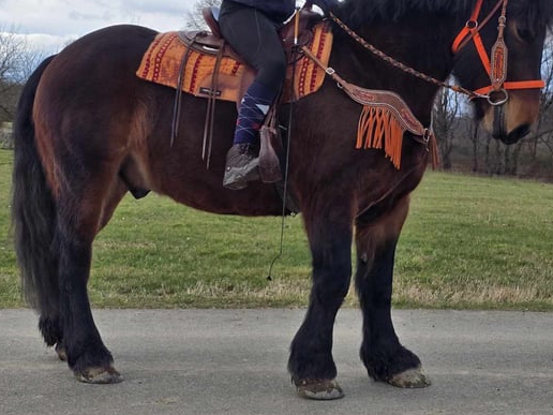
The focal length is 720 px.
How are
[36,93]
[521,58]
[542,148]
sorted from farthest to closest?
[542,148], [36,93], [521,58]

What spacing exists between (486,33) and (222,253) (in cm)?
774

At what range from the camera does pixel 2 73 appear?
5621 cm

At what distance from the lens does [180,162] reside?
4.93 meters

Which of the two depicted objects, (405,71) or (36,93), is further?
(36,93)

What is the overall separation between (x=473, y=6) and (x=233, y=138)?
176cm

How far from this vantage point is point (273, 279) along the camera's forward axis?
9234 mm

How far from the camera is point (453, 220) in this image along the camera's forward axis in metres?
17.3

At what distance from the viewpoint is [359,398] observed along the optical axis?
176 inches

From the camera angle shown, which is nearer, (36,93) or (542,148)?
(36,93)

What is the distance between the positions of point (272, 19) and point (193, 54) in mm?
597

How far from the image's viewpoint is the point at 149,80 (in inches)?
195

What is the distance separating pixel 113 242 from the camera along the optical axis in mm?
12581

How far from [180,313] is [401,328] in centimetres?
200

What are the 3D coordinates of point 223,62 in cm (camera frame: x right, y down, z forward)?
(-36, -98, 484)

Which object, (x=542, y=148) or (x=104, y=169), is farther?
(x=542, y=148)

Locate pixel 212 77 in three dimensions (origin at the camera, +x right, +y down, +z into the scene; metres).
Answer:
(-0.43, -0.88, 4.83)

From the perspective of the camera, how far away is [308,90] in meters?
4.57

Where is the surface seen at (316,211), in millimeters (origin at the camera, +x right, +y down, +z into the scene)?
(251, 26, 4490)

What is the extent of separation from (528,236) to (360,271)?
10.8m

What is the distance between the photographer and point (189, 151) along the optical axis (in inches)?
193

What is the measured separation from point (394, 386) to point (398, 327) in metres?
1.54

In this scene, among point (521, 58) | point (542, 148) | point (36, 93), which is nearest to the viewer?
point (521, 58)
